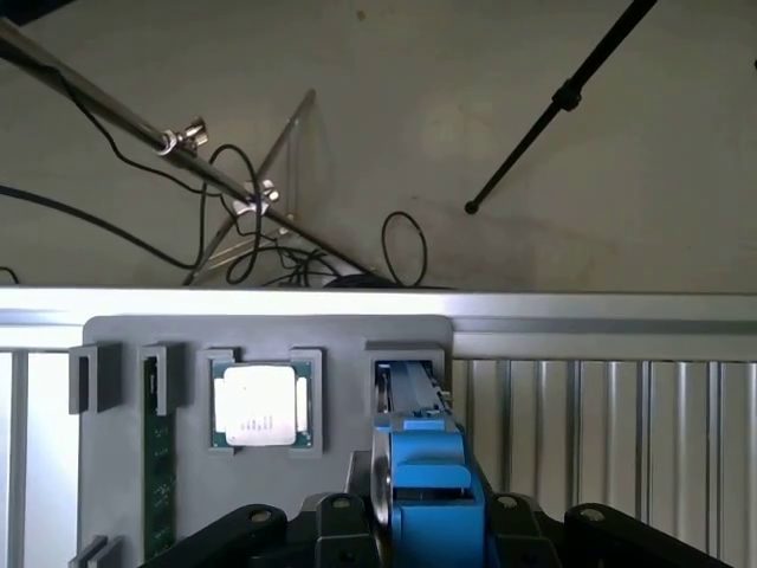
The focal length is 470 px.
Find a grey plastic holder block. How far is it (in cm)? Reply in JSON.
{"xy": [92, 363], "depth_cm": 23.8}
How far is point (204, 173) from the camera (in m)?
0.531
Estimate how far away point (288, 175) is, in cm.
109.2
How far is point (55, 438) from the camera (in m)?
0.266
